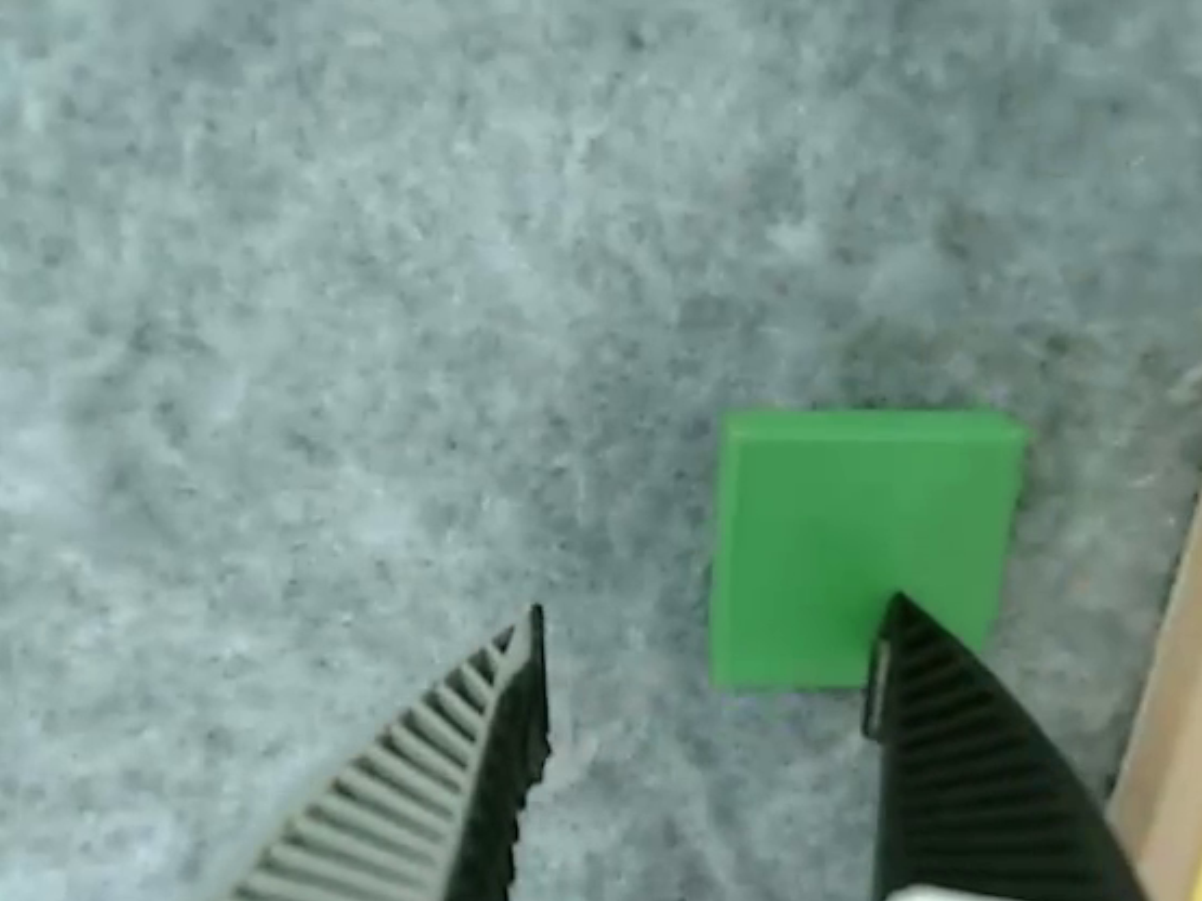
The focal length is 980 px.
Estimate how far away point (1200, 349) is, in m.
0.122
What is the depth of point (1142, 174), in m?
0.114
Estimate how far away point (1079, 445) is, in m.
0.125
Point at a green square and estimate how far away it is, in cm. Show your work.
Location: (847, 505)
Endpoints: (717, 550), (1005, 550)
Size in pixels = 1005 - 717 = 288 px
Real size ≈ 3.5 cm
Distance from the camera = focal length · real size / size in pixels = 980 · 3.5 / 288 = 11.9 cm
